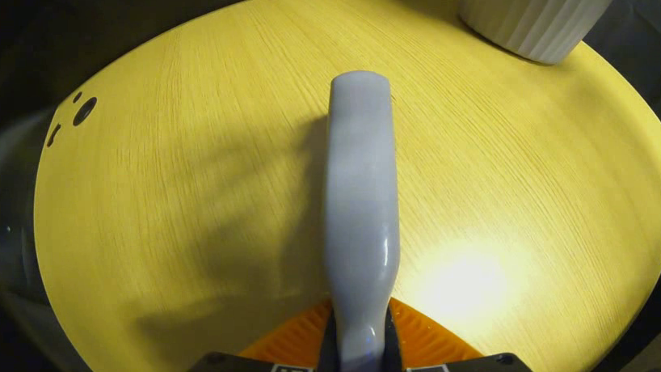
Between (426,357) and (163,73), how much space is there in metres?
0.371

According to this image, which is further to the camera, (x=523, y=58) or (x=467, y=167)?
(x=523, y=58)

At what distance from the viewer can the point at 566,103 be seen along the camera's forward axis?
0.602 feet

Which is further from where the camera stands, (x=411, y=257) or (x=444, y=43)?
(x=444, y=43)

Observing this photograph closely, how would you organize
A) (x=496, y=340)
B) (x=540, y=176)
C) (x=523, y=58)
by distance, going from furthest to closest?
1. (x=523, y=58)
2. (x=540, y=176)
3. (x=496, y=340)

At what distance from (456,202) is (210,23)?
40.2 cm

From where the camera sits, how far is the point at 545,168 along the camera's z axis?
15.8 centimetres

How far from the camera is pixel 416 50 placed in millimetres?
217

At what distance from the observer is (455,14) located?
25.2 cm

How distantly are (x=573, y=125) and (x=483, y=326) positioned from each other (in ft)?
0.786

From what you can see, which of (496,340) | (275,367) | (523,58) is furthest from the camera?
(523,58)

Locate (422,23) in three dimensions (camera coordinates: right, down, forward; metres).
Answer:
(0.103, -0.224, 0.240)

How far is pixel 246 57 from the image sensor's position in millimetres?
229

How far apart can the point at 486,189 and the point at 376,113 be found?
101mm

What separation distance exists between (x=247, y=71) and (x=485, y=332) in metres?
0.311

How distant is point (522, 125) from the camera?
175 mm

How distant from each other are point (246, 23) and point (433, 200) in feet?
1.057

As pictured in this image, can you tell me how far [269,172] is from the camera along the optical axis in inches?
6.87

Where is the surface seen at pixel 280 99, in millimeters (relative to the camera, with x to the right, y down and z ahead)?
(-42, -81, 200)

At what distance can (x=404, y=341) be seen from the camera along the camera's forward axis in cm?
9.0

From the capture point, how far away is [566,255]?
0.423ft

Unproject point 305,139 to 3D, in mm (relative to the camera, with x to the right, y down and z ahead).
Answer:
(-18, -38, 182)
